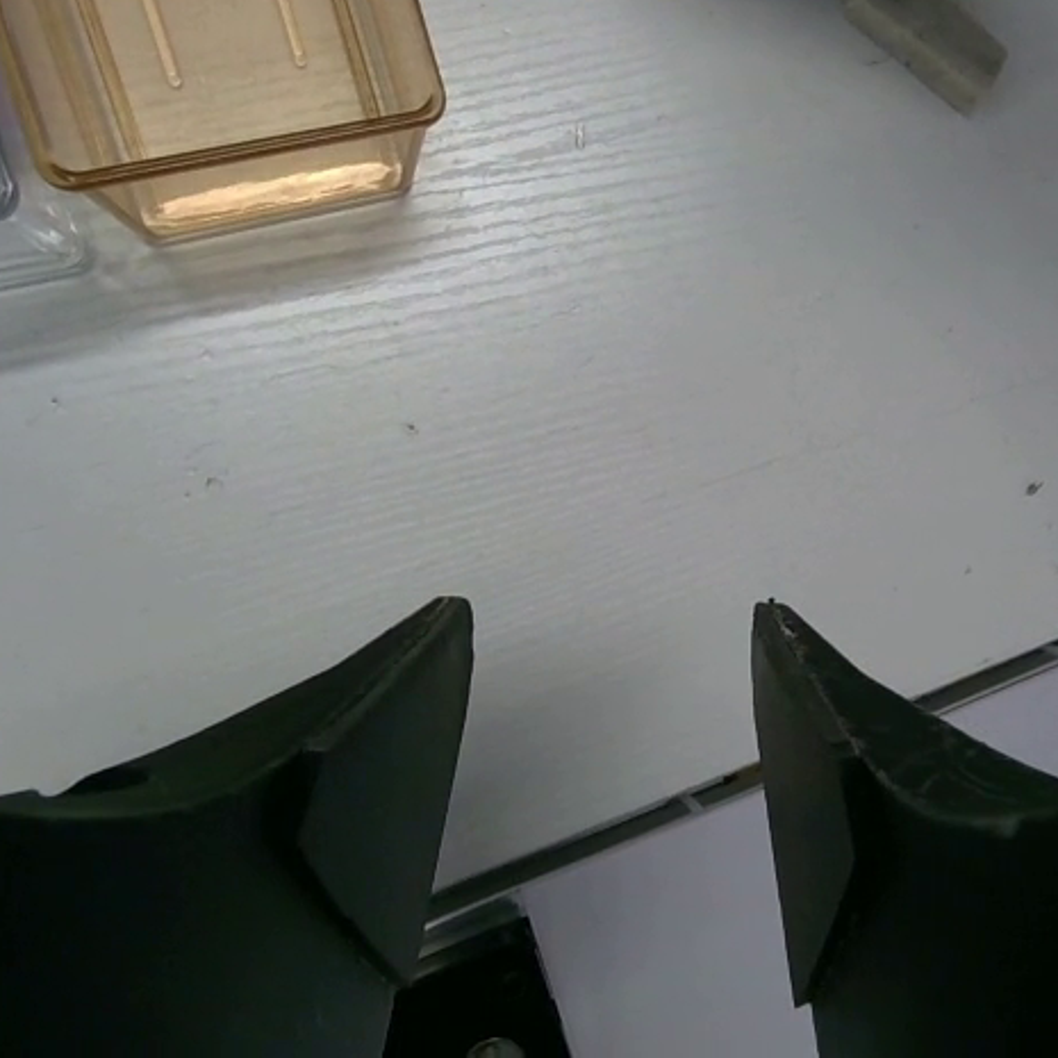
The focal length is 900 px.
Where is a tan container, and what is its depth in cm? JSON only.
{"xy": [205, 96], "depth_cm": 23.2}
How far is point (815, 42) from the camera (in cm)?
27.9
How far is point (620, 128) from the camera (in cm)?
26.4
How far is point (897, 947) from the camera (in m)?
0.065
